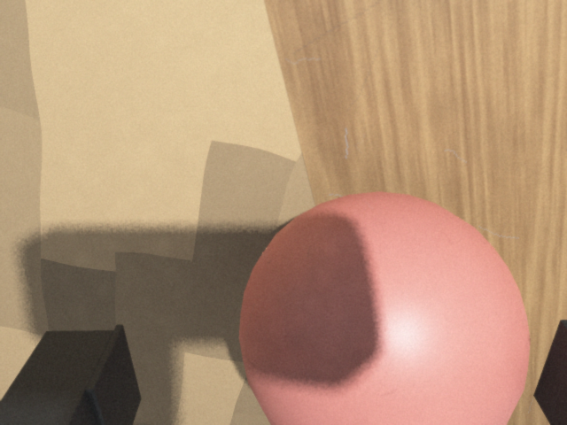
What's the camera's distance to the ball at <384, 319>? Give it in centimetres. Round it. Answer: 8
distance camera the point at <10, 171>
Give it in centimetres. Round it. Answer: 14
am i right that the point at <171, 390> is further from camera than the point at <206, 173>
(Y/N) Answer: Y
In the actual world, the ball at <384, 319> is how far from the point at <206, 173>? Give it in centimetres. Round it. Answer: 7
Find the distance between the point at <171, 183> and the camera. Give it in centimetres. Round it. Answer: 14
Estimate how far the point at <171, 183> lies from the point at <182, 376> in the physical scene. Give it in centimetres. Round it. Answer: 8
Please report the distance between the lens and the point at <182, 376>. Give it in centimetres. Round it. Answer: 18
